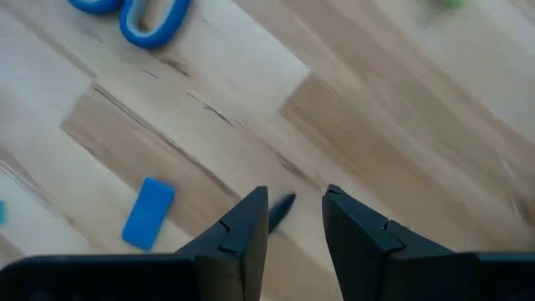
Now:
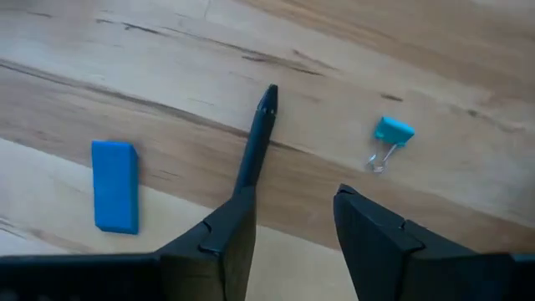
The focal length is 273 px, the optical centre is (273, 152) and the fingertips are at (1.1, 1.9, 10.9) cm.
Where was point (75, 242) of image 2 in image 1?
[99, 240]
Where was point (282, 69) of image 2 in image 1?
[303, 182]
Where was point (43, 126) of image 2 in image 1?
[112, 148]
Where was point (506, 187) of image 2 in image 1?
out of view
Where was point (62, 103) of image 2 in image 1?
[133, 136]
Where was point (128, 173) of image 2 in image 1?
[162, 208]
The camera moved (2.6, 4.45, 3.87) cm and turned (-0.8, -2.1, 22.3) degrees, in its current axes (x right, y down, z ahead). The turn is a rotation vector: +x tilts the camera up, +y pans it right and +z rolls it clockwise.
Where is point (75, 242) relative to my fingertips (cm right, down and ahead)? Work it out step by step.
Same point in image 1: (99, 240)
Lens distortion: small
Without the rotation = (99, 240) rotated by (0.8, 2.1, -22.3) degrees = (158, 290)
Disparity in x = 158 - 75 = 83 px
Pixels from centre = 158 - 273 = -115 px
Depth = (focal length * move right - pixels from centre * move ahead) / disparity = (273 * 2.6 - (-115) * 3.87) / 83 = (709.8 - (-445.05)) / 83 = 1154.85 / 83 = 13.9 cm
Right of the camera ≈ -10.2 cm
Down from the camera ≈ 4.7 cm
From the fingertips = (right, down, depth) - fingertips = (-10.2, 4.7, 13.9) - (1.1, 1.9, 10.9) = (-11.3, 2.8, 3.0) cm
Between the fingers? no
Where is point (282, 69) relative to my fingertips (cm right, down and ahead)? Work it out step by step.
Same point in image 1: (303, 182)
Lens distortion: small
Without the rotation = (303, 182) rotated by (0.8, 2.1, -22.3) degrees = (321, 163)
Disparity in y = 163 - 69 = 94 px
Pixels from centre = 163 - 152 = 11 px
Depth = (focal length * move down - pixels from centre * move ahead) / disparity = (273 * 4.45 - 11 * 3.87) / 94 = (1214.85 - 42.57) / 94 = 1172.28 / 94 = 12.5 cm
Right of the camera = (x - centre x) * depth / focal length = (282 - 273) * 12.5 / 273 = 0.4 cm
Down from the camera = (y - centre y) * depth / focal length = (69 - 152) * 12.5 / 273 = -3.8 cm
From the fingertips = (right, down, depth) - fingertips = (0.4, -3.8, 12.5) - (1.1, 1.9, 10.9) = (-0.7, -5.7, 1.6) cm
Between the fingers? no
